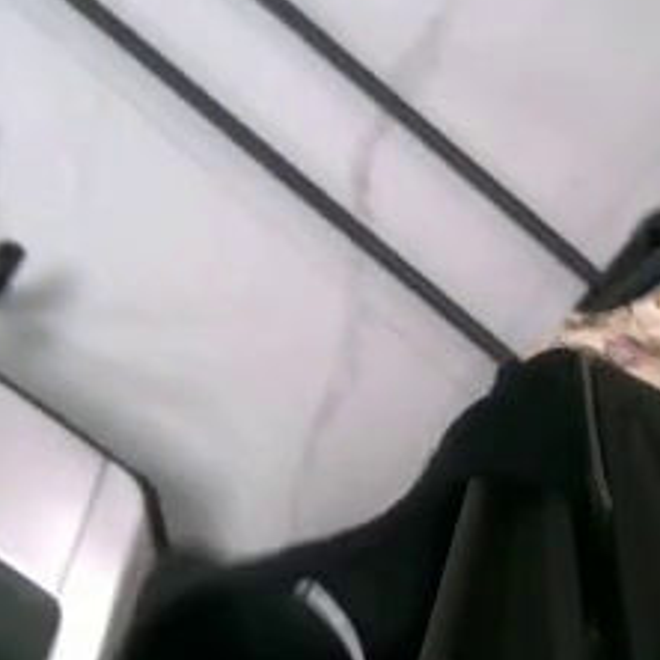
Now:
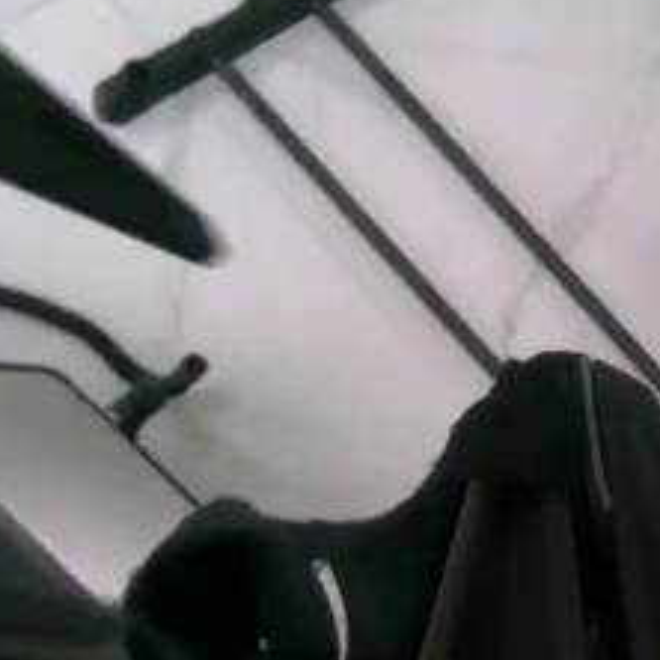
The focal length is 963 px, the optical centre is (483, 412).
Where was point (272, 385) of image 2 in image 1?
[110, 274]
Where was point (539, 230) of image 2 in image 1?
[379, 76]
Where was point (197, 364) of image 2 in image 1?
[12, 252]
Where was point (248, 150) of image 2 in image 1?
[41, 19]
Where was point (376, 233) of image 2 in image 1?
[200, 97]
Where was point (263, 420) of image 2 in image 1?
[106, 313]
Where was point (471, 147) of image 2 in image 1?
out of view
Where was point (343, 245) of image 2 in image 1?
[166, 114]
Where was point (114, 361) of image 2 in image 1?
out of view
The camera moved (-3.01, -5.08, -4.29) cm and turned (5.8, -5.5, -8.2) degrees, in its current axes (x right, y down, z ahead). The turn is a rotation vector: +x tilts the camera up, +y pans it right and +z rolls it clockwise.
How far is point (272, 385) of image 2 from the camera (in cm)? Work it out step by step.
In image 1: (110, 274)
Lens distortion: small
Corrected for the turn = (110, 274) rotated by (-5.8, 5.5, 8.2) degrees = (232, 332)
Disparity in y = 332 - 385 = -53 px
Pixels from centre = 332 - 412 = -80 px
Depth = (focal length × move down - pixels from centre × move ahead) / disparity = (963 × (-5.08) - (-80) × (-4.29)) / (-53) = (-4892.04 - 343.2) / (-53) = -5235.24 / (-53) = 98.8 cm
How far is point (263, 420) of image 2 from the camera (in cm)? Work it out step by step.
In image 1: (106, 313)
Lens distortion: small
Corrected for the turn = (106, 313) rotated by (-5.8, 5.5, 8.2) degrees = (221, 368)
Disparity in y = 368 - 420 = -52 px
Pixels from centre = 368 - 412 = -44 px
Depth = (focal length × move down - pixels from centre × move ahead) / disparity = (963 × (-5.08) - (-44) × (-4.29)) / (-52) = (-4892.04 - 188.76) / (-52) = -5080.8 / (-52) = 97.7 cm
